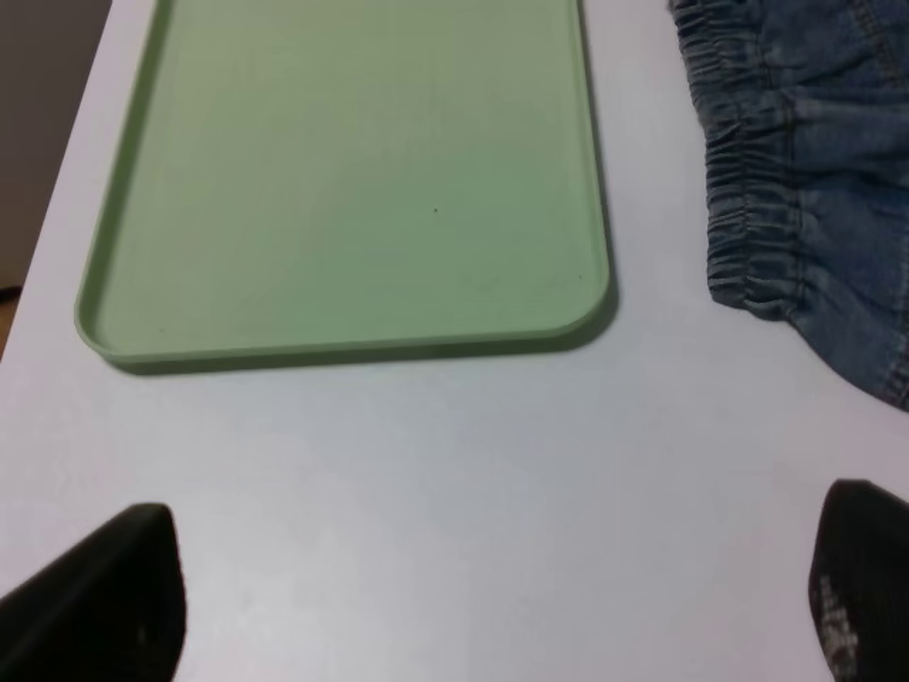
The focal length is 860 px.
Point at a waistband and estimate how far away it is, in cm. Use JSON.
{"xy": [750, 182], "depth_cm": 41.3}
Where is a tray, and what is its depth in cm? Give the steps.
Pixel: (355, 183)
Endpoints: (110, 186), (601, 186)
Span in pixels = 601 - 110 = 491 px
Actual span ≈ 25.4 cm
Distance from the camera = focal length × actual span / span in pixels = 860 × 25.4 / 491 = 44.5 cm
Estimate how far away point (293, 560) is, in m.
0.34
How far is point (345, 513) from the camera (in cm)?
35.3
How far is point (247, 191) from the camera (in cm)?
44.6
